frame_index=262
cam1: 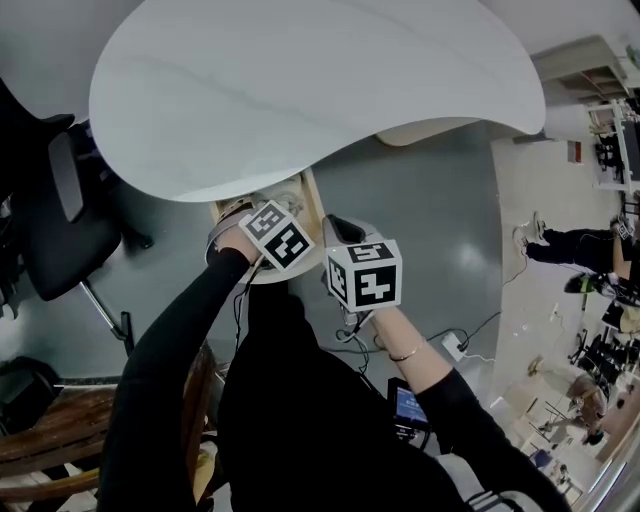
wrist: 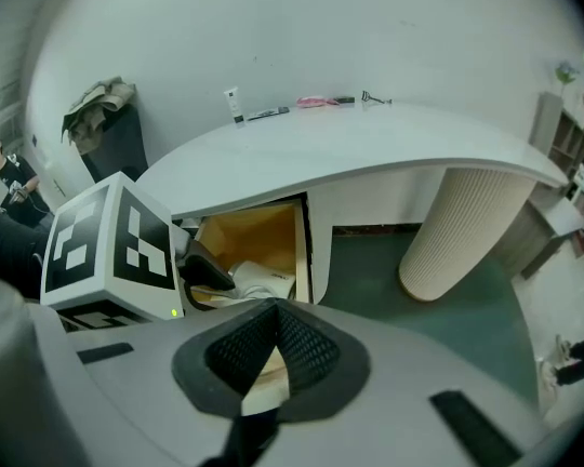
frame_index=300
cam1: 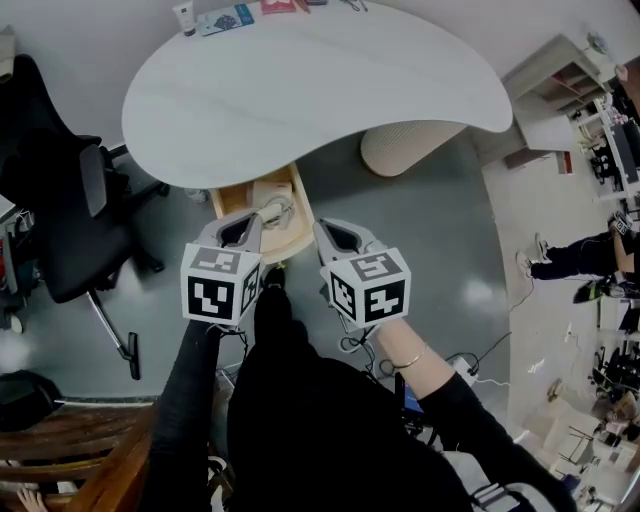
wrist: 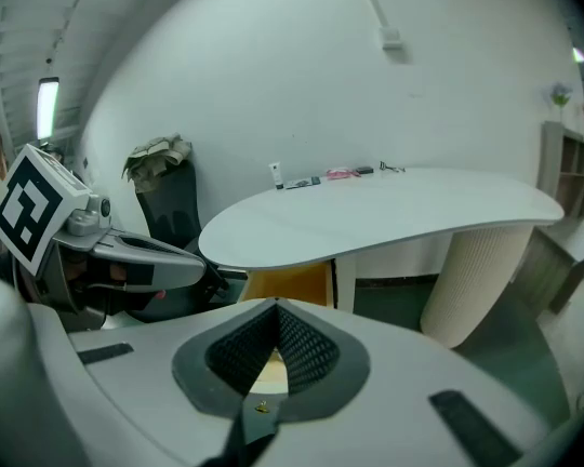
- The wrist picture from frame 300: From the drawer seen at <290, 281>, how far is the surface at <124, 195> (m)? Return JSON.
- {"result_m": 1.702}
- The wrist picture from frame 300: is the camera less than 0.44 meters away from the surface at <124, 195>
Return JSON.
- {"result": false}
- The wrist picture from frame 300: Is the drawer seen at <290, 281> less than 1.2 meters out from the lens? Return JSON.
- {"result": true}
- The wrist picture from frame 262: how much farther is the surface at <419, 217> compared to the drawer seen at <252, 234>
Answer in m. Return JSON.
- {"result_m": 0.454}
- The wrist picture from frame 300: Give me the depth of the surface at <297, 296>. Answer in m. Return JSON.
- {"result_m": 0.472}
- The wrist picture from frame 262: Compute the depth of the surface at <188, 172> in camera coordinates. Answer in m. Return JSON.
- {"result_m": 0.215}
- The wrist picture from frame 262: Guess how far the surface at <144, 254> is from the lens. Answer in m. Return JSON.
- {"result_m": 0.068}
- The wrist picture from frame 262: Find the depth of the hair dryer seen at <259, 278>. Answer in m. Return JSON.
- {"result_m": 0.249}
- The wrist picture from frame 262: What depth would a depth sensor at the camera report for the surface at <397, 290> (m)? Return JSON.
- {"result_m": 0.715}
